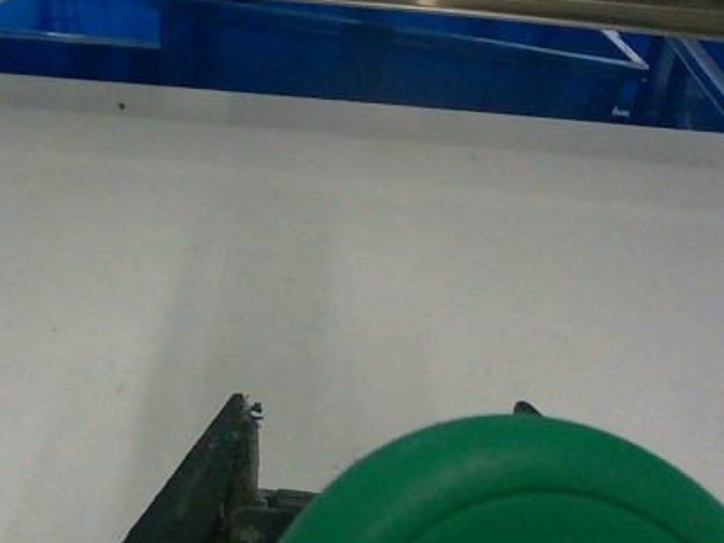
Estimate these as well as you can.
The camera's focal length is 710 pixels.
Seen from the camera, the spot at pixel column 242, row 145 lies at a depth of 393 mm.
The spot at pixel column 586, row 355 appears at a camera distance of 313 mm.
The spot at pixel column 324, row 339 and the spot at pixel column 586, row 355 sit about 112 mm from each other.
